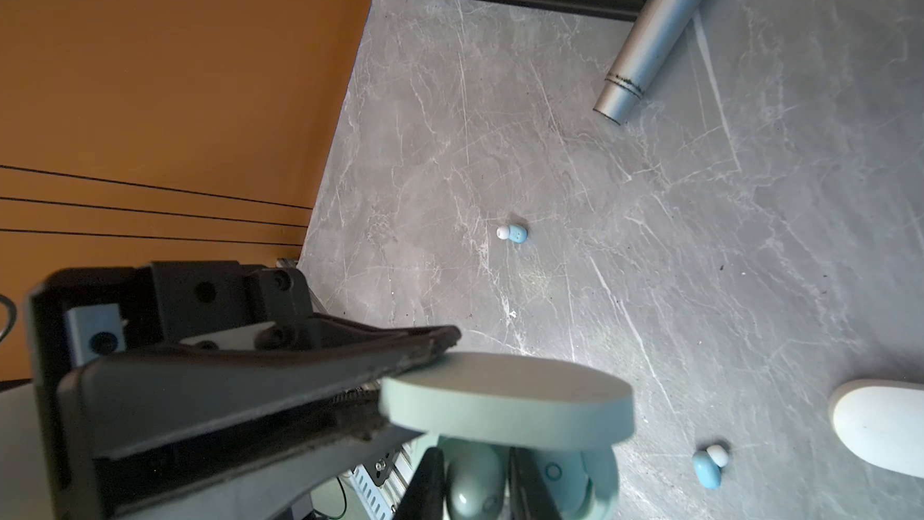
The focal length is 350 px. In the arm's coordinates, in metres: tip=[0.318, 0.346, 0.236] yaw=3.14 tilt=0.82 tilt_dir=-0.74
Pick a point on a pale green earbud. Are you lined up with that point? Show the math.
Pale green earbud: at (475, 494)
Going straight down, the gripper lands at: (472, 463)
Gap right in the image ≈ 0.008 m
Gap up in the image ≈ -0.001 m
Image right, in the arm's axes = (cos(yaw), sin(yaw)) = (cos(3.14), sin(3.14)) = (-1.000, 0.002)
Image up, in the arm's axes = (-sin(yaw), cos(yaw)) = (-0.002, -1.000)
Move = gap right × image right + gap up × image up = 0.008 × (-1.000, 0.002) + (-0.001) × (-0.002, -1.000) = (-0.008, 0.001) m
New position = tip + move = (0.318, 0.346) + (-0.008, 0.001) = (0.310, 0.347) m
Distance to move = √((-0.008)² + 0.001²) = 0.008 m
Lined up (within 0.02 m)? 0.008 < 0.02, so yes
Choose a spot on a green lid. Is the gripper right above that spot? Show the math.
Green lid: at (506, 399)
Going straight down, the gripper lands at: (472, 463)
Gap right in the image ≈ 0.024 m
Gap up in the image ≈ 0.025 m
Image right, in the arm's axes = (cos(yaw), sin(yaw)) = (cos(3.14), sin(3.14)) = (-1.000, 0.002)
Image up, in the arm's axes = (-sin(yaw), cos(yaw)) = (-0.002, -1.000)
Move = gap right × image right + gap up × image up = 0.024 × (-1.000, 0.002) + 0.025 × (-0.002, -1.000) = (-0.024, -0.025) m
New position = tip + move = (0.318, 0.346) + (-0.024, -0.025) = (0.294, 0.321) m
Distance to move = √((-0.024)² + (-0.025)²) = 0.035 m
Lined up (within 0.02 m)? 0.035 ≥ 0.02, so no
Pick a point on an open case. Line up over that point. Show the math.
Open case: at (594, 492)
Going straight down, the gripper lands at: (472, 463)
Gap right in the image ≈ 0.028 m
Gap up in the image ≈ -0.005 m
Image right, in the arm's axes = (cos(yaw), sin(yaw)) = (cos(3.14), sin(3.14)) = (-1.000, 0.002)
Image up, in the arm's axes = (-sin(yaw), cos(yaw)) = (-0.002, -1.000)
Move = gap right × image right + gap up × image up = 0.028 × (-1.000, 0.002) + (-0.005) × (-0.002, -1.000) = (-0.028, 0.005) m
New position = tip + move = (0.318, 0.346) + (-0.028, 0.005) = (0.290, 0.351) m
Distance to move = √((-0.028)² + 0.005²) = 0.028 m
Lined up already (within 0.02 m)? 0.028 ≥ 0.02, so no
